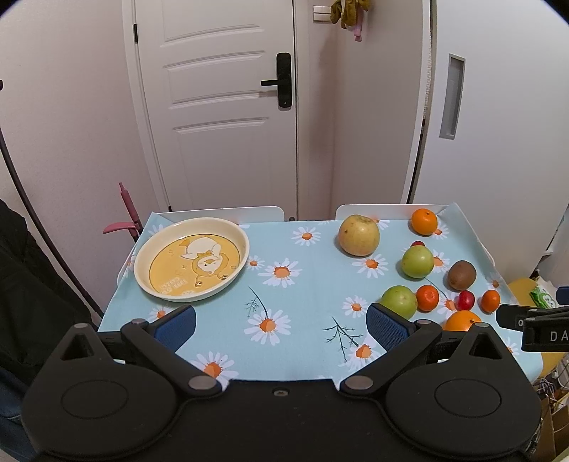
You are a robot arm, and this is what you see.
Does the camera see the small orange mandarin at (x=424, y=221) from a shorter distance than the green apple at (x=418, y=262)? No
Find which of the large yellow-brown pear-like fruit at (x=358, y=235) and point (x=122, y=81) lies farther from the camera. Use a full sentence. Of the large yellow-brown pear-like fruit at (x=358, y=235) and point (x=122, y=81), the one with the larger depth is point (x=122, y=81).
nearer the camera? the brown kiwi at (x=461, y=275) or point (x=272, y=83)
Use a full sentence. Comparing how far the brown kiwi at (x=461, y=275) and point (x=272, y=83) are from the camera, the nearer is the brown kiwi at (x=461, y=275).
What depth does the camera see point (x=116, y=82) at (m)? Tell me briefly. The range from the camera to point (x=116, y=82) is 0.894 metres.
